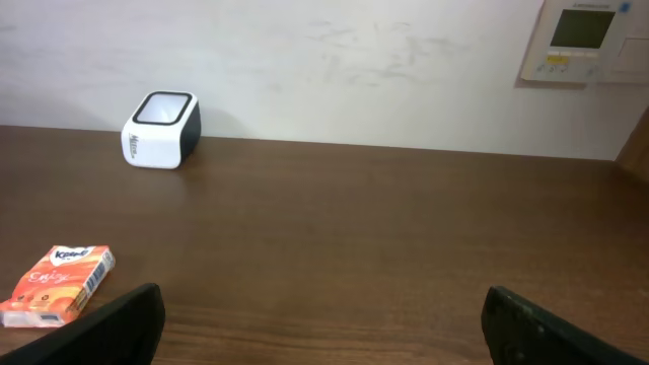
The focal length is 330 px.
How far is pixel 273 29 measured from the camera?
0.542 metres

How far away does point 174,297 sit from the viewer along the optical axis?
299 mm

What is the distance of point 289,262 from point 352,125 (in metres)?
0.345

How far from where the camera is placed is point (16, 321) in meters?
0.259

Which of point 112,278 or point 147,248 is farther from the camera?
point 147,248

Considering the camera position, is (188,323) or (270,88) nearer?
(188,323)

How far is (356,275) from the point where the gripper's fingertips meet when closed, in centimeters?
25.2

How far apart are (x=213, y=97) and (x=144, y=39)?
0.470 ft

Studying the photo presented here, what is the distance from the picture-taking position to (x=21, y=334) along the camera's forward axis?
259 millimetres

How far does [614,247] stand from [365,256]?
31.3cm

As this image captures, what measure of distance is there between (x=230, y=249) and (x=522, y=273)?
1.042 ft

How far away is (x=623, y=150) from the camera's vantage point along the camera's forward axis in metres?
0.632

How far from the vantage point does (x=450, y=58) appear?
558 mm

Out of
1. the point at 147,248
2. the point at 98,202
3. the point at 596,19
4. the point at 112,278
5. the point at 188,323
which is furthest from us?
the point at 596,19

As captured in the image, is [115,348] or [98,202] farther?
[98,202]

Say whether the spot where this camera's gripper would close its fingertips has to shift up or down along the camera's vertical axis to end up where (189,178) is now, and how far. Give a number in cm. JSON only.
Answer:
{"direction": "up", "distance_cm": 3.8}

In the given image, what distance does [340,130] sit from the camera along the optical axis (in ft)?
2.051

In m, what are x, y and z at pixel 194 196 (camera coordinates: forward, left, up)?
(0.449, 0.174, -0.020)

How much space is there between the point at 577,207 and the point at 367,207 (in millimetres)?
317

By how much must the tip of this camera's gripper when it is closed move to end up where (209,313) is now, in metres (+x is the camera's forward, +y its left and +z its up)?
(0.191, 0.098, -0.081)

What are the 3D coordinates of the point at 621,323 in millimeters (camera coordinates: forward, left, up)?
(301, -276, -131)

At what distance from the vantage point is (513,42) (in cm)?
54.4

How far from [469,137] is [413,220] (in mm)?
292

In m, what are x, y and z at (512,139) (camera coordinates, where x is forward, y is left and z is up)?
(0.629, -0.368, 0.081)

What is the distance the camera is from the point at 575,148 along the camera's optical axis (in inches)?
25.02

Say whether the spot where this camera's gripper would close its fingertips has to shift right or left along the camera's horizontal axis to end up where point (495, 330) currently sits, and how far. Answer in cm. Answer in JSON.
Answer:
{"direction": "right", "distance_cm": 4.7}

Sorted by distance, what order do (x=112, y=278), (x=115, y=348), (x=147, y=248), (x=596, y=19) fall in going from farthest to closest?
(x=596, y=19), (x=147, y=248), (x=112, y=278), (x=115, y=348)
